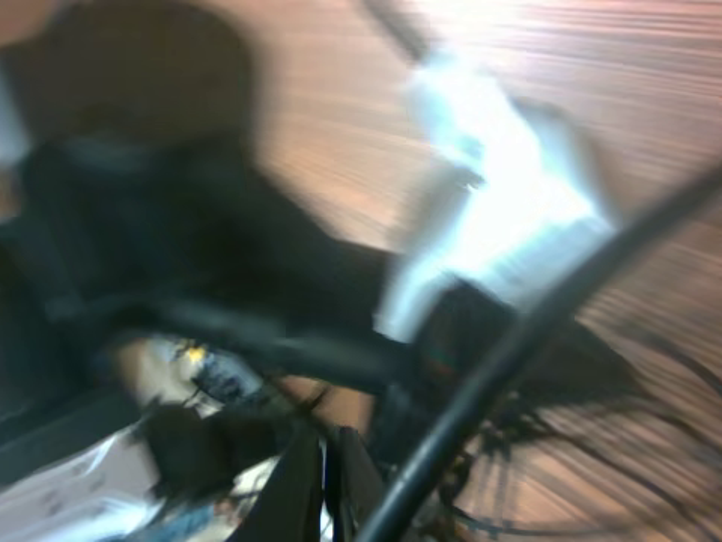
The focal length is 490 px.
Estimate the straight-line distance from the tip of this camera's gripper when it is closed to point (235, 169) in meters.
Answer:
0.066

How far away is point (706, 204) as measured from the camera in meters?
0.250

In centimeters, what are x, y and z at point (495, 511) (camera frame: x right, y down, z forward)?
(9.6, 17.1, 35.4)

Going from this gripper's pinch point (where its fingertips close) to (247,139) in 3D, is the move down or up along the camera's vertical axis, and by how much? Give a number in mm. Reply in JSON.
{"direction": "up", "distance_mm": 65}

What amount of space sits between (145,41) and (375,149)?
0.944 ft

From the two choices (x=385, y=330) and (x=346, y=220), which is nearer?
(x=385, y=330)

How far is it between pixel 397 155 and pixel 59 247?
0.290 metres

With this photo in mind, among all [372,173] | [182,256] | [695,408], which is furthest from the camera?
[372,173]

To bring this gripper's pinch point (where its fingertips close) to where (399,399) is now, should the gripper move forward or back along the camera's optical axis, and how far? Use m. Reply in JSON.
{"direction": "forward", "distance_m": 0.057}

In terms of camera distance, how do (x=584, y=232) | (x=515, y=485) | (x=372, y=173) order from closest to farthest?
(x=584, y=232), (x=515, y=485), (x=372, y=173)

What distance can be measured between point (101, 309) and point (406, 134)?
0.910ft

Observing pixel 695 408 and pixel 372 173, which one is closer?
pixel 695 408

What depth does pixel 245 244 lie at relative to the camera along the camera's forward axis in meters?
0.141

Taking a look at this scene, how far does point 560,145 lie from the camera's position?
11.8 centimetres

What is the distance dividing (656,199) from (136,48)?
0.258 m

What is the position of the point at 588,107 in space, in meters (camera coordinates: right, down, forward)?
(0.127, -0.091, 0.280)

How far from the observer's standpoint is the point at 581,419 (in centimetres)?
30.6

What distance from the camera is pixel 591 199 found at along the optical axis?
0.109m

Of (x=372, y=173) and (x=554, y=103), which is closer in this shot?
(x=554, y=103)

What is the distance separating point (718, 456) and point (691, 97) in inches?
7.17

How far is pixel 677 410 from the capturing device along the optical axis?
27.0cm

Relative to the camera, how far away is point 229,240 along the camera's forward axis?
136 mm

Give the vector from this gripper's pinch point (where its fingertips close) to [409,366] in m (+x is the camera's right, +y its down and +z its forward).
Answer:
(0.022, -0.005, 0.059)

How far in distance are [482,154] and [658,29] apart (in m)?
0.196

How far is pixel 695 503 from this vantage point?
270mm

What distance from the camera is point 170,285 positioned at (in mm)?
142

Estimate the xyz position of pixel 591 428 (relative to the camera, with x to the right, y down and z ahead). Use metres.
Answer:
(0.138, 0.095, 0.302)
